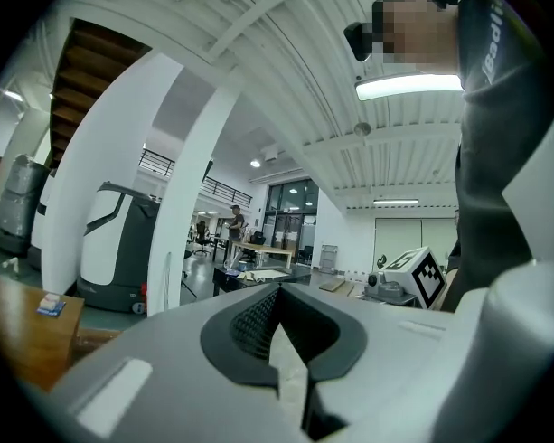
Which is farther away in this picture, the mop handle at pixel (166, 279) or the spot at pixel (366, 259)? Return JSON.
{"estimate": "spot at pixel (366, 259)"}
